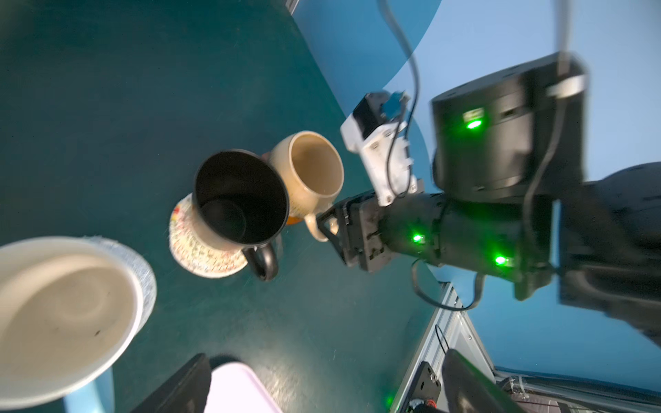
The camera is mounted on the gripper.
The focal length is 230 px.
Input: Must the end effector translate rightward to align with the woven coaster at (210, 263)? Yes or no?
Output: no
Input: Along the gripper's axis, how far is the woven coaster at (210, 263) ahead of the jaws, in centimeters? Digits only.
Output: 16.7
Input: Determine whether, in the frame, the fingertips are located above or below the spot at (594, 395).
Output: above
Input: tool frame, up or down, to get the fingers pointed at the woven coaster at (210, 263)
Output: down
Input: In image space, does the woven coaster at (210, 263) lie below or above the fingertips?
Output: above
